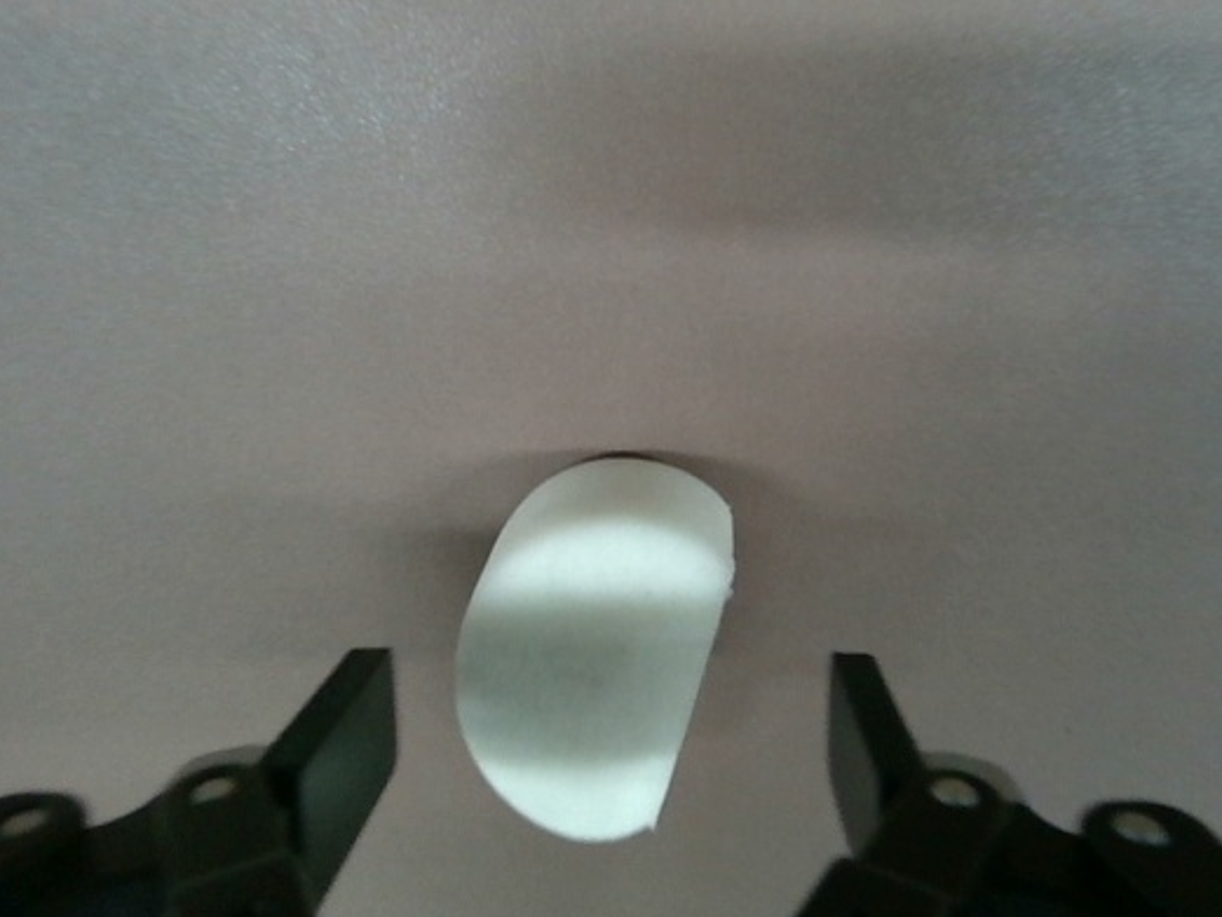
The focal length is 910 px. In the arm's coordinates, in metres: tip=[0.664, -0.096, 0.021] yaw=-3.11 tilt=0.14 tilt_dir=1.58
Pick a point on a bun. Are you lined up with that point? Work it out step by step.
Bun: at (587, 676)
Where the gripper would land: (609, 719)
Error right in the picture ~ -0.003 m
Error up in the picture ~ 0.015 m
Picture right, in the arm's axes = (cos(yaw), sin(yaw)) = (cos(-3.11), sin(-3.11)) = (-1.000, -0.032)
Picture up, in the arm's axes = (-sin(yaw), cos(yaw)) = (0.032, -1.000)
Move = error right * picture right + error up * picture up = -0.003 * (-1.000, -0.032) + 0.015 * (0.032, -1.000) = (0.003, -0.015) m
New position = tip + move = (0.664, -0.096) + (0.003, -0.015) = (0.667, -0.111) m
Distance to move = sqrt(0.003**2 + (-0.015)**2) = 0.015 m
Lined up (within 0.02 m)? 0.015 < 0.02, so yes
